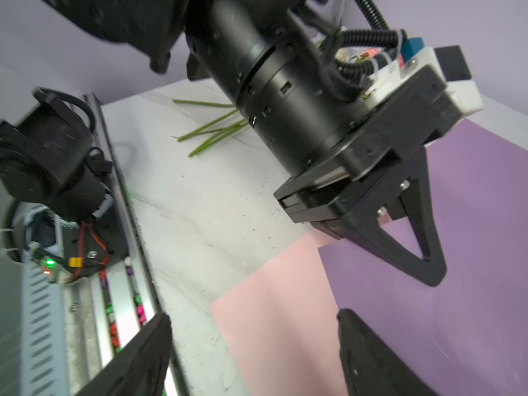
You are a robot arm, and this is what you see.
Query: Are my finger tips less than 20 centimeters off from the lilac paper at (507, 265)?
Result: no
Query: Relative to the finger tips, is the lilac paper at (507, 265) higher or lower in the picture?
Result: higher
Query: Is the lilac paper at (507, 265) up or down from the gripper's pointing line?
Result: down
